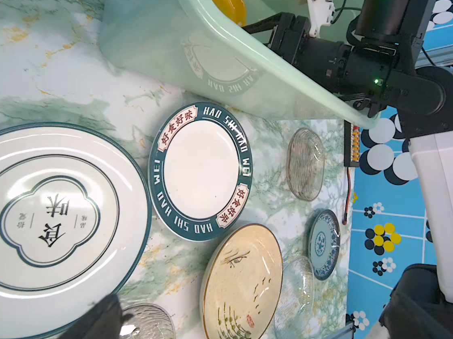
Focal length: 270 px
To sit at the horizontal centre of the frame, the clover-marked white plate at (24, 232) should move right.
In the photo, the clover-marked white plate at (24, 232) appears, relative to the teal-rimmed lettered plate at (202, 154), more to the left.
The teal-rimmed lettered plate at (202, 154) is the target; the vertical direction the clover-marked white plate at (24, 232) needs to travel in the image is up.
toward the clover-marked white plate at (24, 232), the camera-relative depth direction for the teal-rimmed lettered plate at (202, 154): closer
